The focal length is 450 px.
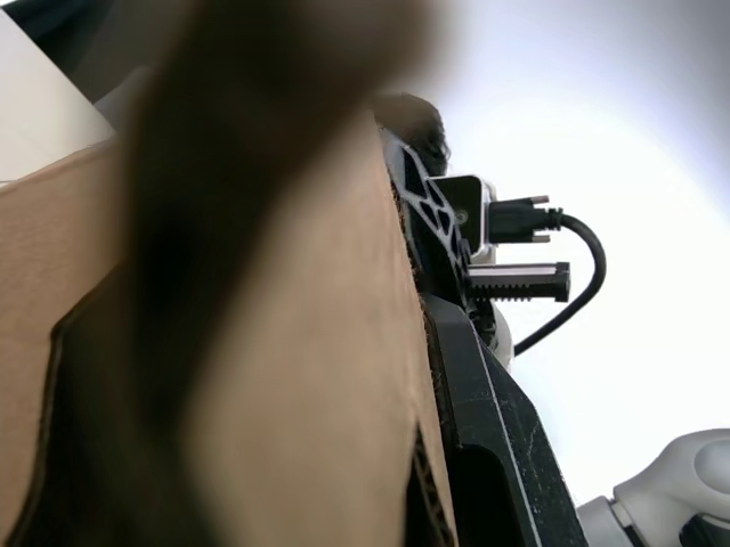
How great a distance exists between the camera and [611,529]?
29.6 cm

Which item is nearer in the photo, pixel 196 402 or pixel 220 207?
pixel 196 402

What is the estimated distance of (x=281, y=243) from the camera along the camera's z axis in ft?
0.198

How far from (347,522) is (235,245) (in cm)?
4.0

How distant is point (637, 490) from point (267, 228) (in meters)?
0.352

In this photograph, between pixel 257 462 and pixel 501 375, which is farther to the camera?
pixel 501 375

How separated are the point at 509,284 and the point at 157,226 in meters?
0.121

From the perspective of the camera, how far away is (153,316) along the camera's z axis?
0.064m

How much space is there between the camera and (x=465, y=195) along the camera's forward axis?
20.6 centimetres

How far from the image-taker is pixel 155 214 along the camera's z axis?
0.102m

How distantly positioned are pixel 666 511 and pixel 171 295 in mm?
347

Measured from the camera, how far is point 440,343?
0.239ft

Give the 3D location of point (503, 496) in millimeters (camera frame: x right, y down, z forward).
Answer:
(17, 28, 55)

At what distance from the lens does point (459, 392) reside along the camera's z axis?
0.210 feet

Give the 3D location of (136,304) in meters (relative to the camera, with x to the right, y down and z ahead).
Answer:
(-0.034, 0.005, 0.066)

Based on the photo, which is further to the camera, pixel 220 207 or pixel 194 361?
pixel 220 207

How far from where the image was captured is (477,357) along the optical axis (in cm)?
7.0

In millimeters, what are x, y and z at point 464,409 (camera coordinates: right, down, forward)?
(14, 19, 62)

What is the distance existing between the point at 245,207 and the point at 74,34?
1089 mm

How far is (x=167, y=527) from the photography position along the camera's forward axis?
43mm

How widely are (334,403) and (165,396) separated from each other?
20 mm
